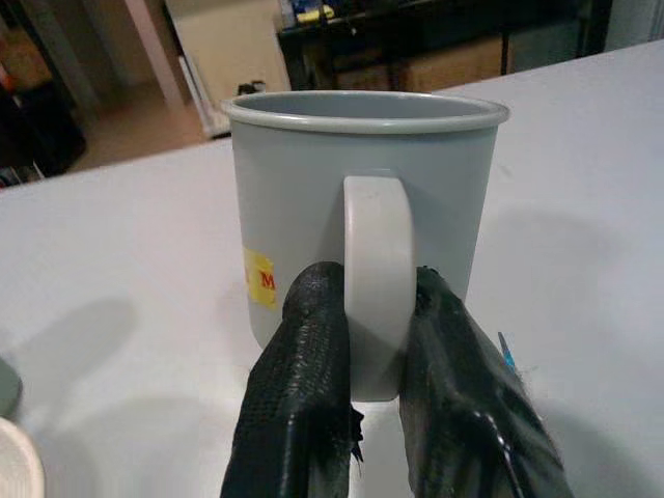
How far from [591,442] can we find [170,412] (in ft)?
0.71

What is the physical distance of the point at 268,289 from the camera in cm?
13.0

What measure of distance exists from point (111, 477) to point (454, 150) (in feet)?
0.77

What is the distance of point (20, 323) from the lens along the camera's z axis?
13.26 inches

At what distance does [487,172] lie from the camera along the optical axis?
120 mm

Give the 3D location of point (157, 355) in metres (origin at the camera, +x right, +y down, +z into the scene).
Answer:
(-0.119, 0.072, 0.281)

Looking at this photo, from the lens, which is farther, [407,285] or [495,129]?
[495,129]

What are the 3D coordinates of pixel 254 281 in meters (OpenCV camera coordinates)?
(-0.026, 0.011, 0.135)

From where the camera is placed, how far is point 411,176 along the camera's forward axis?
0.10m

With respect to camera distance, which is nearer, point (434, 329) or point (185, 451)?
point (434, 329)

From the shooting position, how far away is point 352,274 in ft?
0.24

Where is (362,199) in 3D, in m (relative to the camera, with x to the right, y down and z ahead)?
(0.005, -0.009, 0.081)

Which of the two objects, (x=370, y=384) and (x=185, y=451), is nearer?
(x=370, y=384)

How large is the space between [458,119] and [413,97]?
6.3 centimetres

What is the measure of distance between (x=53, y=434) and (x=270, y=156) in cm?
24.0

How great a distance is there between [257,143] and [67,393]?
9.83 inches

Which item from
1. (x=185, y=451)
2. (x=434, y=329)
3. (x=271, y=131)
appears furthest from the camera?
(x=185, y=451)

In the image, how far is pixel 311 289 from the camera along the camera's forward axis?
0.08 meters

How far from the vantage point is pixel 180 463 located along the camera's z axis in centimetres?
21.7

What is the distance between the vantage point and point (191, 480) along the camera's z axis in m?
0.21

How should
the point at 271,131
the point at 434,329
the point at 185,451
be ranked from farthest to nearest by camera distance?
the point at 185,451, the point at 271,131, the point at 434,329

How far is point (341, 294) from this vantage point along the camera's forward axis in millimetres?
79
